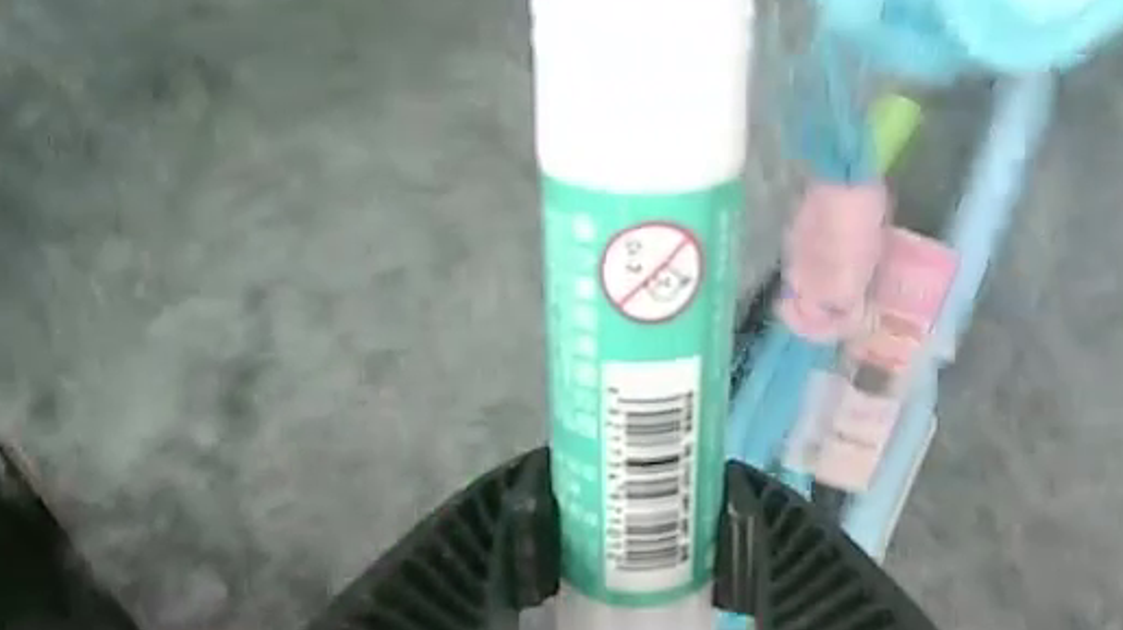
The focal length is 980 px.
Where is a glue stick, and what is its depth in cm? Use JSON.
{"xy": [640, 1], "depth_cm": 8.1}
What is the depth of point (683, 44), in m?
0.083
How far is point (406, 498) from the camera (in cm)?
23.0
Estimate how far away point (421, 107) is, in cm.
21.4
